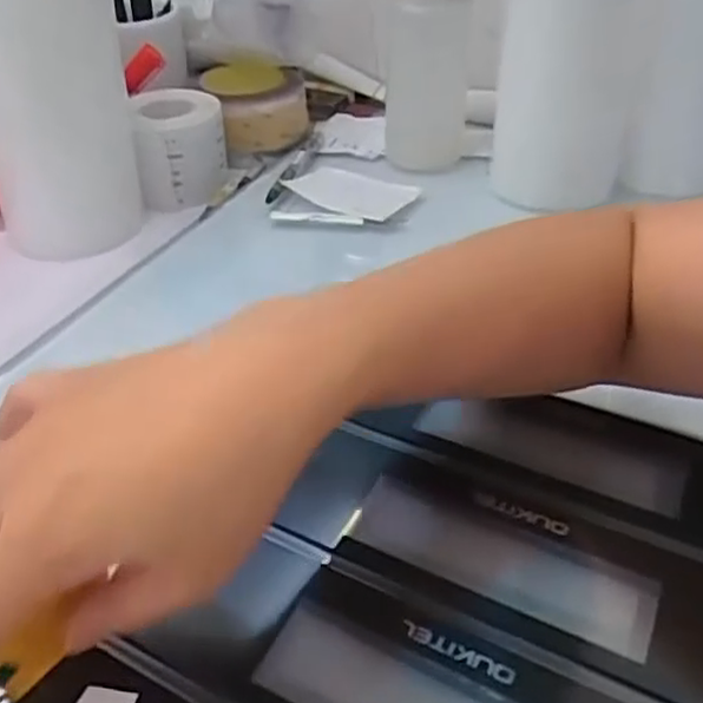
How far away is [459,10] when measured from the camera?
63.1 cm

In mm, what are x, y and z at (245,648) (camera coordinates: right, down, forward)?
(-44, 121, 330)

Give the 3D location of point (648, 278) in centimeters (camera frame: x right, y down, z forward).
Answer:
(11.6, -2.9, 32.1)

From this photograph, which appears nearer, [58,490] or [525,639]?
[58,490]

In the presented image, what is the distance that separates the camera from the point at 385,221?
0.621 metres

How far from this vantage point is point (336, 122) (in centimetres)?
74.4

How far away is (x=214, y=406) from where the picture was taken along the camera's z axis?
9.24 inches

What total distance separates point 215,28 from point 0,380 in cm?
42.7

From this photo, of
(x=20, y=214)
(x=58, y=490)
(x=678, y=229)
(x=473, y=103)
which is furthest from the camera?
(x=473, y=103)

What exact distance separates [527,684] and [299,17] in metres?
0.610

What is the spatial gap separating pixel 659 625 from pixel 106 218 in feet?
1.628

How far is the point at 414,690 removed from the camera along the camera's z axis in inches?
11.38

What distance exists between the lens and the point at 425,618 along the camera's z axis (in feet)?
1.014

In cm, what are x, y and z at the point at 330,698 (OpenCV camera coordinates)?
(-0.8, 12.1, 28.8)

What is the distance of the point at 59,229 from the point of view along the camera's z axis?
24.29 inches

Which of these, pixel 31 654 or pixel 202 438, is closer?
pixel 202 438

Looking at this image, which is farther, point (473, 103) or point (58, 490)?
point (473, 103)

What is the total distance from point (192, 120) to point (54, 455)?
1.541 feet

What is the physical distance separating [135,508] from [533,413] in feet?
0.720

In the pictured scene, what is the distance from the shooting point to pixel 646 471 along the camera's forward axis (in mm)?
366

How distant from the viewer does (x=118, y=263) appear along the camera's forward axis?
604 millimetres

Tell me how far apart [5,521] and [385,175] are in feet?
1.718

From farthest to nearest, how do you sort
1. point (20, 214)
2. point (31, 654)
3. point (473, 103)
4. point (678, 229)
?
point (473, 103) > point (20, 214) > point (678, 229) > point (31, 654)
